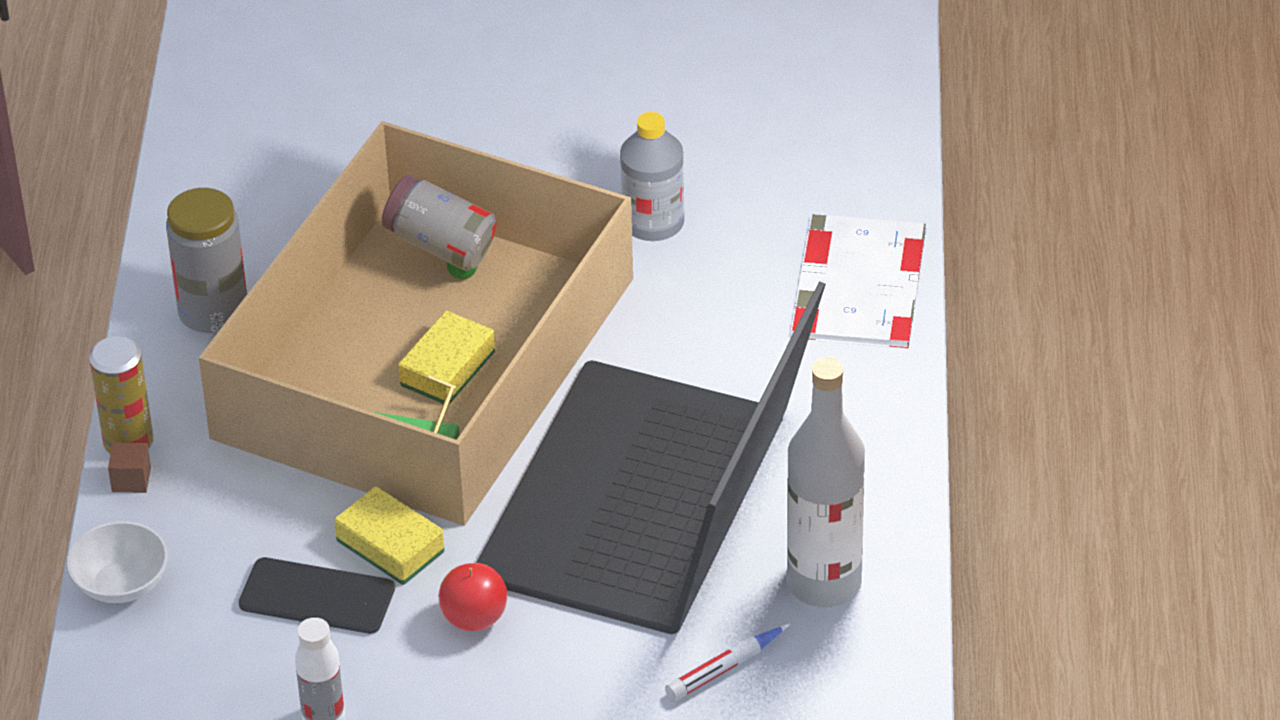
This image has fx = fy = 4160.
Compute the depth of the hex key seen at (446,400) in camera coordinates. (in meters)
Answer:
4.32
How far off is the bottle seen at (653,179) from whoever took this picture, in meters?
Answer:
4.48
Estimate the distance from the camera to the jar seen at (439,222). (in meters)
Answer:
4.43
